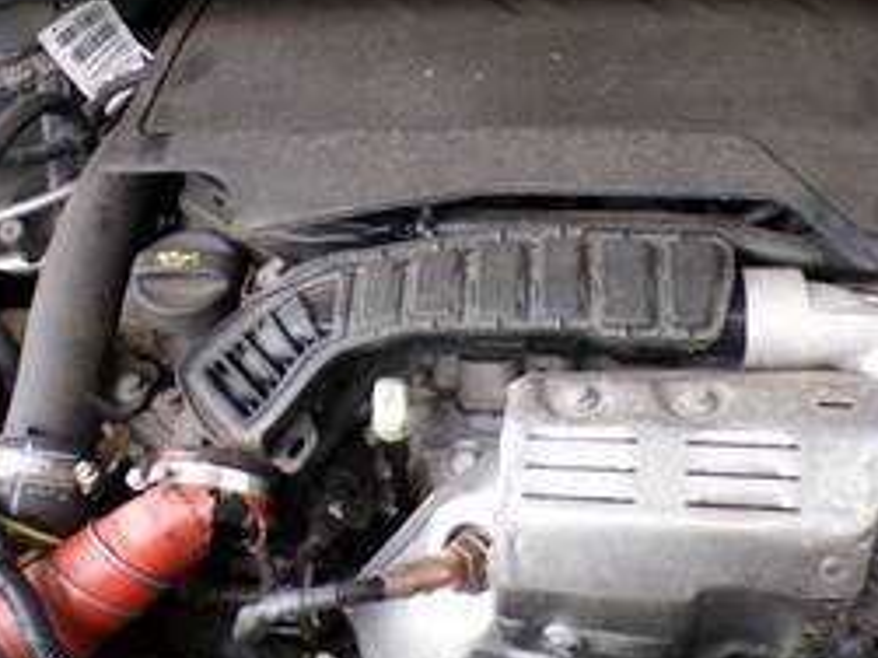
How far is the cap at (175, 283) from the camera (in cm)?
68.0
